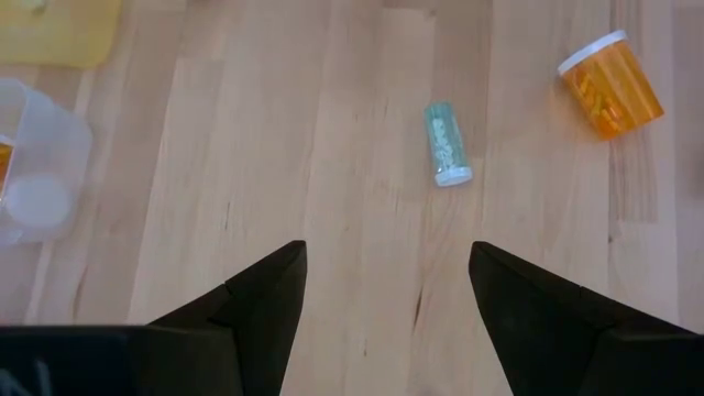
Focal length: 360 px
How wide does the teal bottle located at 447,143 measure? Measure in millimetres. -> Approximately 25 mm.
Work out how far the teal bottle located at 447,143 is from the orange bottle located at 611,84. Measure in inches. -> About 4.7 in.
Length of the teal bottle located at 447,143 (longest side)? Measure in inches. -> About 2.7 in.
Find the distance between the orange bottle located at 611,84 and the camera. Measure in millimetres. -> It's roughly 252 mm from the lens.
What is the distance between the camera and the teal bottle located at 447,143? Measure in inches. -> I'd say 10.9 in.
